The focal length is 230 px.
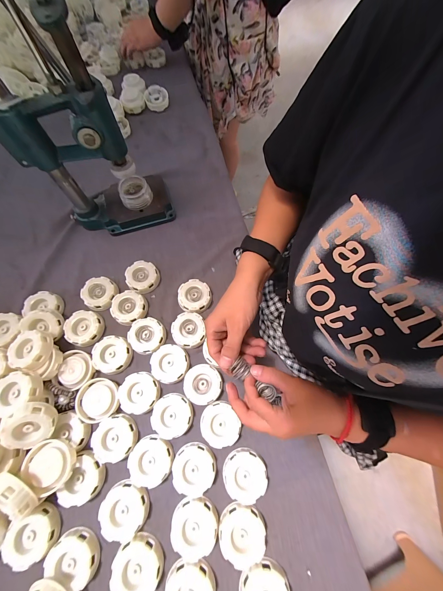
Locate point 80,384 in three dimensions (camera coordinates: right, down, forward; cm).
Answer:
(-23.1, 14.5, 37.6)

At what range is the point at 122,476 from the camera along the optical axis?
0.345 meters

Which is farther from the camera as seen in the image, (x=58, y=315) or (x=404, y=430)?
(x=58, y=315)

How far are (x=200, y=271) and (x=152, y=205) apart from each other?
175mm

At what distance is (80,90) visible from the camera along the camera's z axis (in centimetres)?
29.9

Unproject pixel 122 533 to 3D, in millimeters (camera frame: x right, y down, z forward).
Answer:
(-132, 315, 307)

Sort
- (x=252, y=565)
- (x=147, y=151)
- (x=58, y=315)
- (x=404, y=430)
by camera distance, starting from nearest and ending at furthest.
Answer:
(x=404, y=430) < (x=252, y=565) < (x=58, y=315) < (x=147, y=151)

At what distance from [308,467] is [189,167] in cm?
65.0

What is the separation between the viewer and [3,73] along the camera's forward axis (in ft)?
1.966

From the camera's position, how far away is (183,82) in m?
0.708

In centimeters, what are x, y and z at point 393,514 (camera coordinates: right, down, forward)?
(64.1, 81.4, 85.9)

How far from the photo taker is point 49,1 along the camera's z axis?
23.4 cm

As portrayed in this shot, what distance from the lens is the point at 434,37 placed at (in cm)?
14.4

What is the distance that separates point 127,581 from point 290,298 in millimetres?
413

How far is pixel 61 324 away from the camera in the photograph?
40.4 cm

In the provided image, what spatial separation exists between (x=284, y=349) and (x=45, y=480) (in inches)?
14.96

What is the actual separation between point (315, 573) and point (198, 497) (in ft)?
0.576

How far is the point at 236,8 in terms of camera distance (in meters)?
0.629

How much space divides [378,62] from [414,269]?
0.152 metres

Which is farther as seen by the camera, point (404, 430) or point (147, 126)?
point (147, 126)

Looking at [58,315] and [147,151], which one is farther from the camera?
[147,151]

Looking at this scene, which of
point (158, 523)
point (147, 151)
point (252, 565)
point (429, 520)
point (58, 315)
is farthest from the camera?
point (429, 520)

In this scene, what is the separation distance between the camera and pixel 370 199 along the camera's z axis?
0.187m
